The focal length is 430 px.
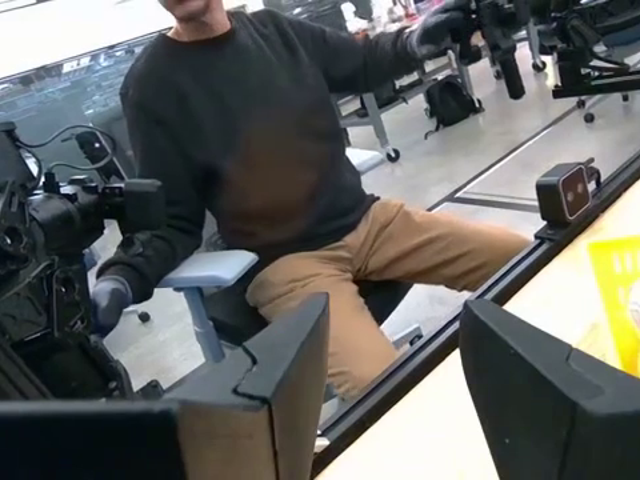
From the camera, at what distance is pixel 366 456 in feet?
0.926

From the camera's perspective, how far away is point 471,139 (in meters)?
3.499

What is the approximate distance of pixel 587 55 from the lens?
0.741 m

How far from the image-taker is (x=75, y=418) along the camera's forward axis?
0.036 m

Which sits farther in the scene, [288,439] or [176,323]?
[176,323]

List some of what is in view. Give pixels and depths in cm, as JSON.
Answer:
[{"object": "person", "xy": [267, 147], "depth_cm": 78.6}]

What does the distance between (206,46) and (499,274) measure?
62.4cm

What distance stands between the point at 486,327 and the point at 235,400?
2.06 inches

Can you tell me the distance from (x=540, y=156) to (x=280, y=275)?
244.0cm

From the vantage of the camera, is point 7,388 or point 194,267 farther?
point 194,267

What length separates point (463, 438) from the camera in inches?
10.36

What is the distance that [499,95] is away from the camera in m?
4.378

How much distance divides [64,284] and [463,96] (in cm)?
413.8

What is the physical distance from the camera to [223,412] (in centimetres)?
4.2

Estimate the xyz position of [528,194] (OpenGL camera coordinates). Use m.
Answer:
(1.158, 0.256, -2.302)

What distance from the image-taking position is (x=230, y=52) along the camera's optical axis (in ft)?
2.484

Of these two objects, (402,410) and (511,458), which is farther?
(402,410)

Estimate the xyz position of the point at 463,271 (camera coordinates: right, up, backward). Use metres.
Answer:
(0.291, -0.063, -0.857)
